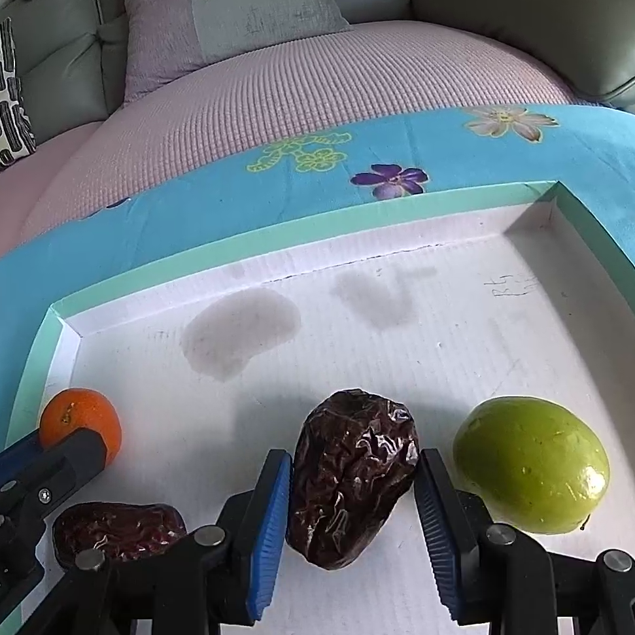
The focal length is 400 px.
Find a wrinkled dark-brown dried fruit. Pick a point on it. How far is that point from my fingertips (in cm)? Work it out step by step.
Where the fingertips would meet: pixel (352, 468), depth ≈ 12.9 cm
Wrinkled dark-brown dried fruit: pixel (356, 455), depth ≈ 10.9 cm
Ahead = object depth − fingertip depth = 10.9 − 12.9 = -2.0 cm
Right of the fingertips ≈ 0.1 cm
Down from the fingertips ≈ -0.9 cm
Total distance = √(ahead² + right² + down²) = √((-2.0)² + 0.1² + (-0.9)²) = 2.2 cm
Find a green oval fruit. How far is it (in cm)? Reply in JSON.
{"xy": [531, 458], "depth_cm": 9.8}
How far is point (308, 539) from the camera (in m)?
0.107
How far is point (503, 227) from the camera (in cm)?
19.1
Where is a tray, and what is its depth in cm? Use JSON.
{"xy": [211, 348], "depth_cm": 18.0}
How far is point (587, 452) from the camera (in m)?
0.095
